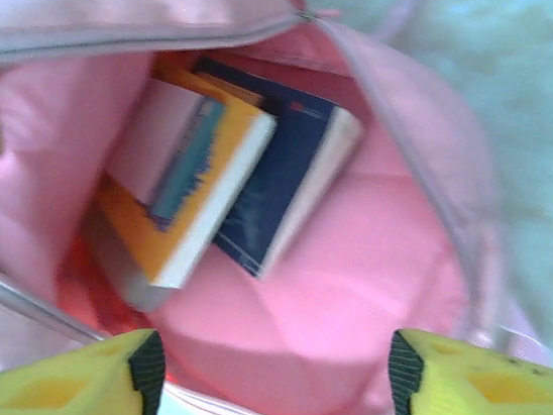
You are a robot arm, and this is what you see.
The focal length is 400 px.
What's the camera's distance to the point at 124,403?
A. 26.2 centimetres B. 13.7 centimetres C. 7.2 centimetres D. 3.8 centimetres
C
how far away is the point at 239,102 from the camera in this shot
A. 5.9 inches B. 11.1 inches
B
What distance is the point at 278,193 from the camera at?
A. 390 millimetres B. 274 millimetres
B
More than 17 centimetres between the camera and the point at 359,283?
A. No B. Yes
B
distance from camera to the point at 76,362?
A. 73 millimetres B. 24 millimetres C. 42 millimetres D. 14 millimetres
A
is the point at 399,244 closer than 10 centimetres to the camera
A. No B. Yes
A
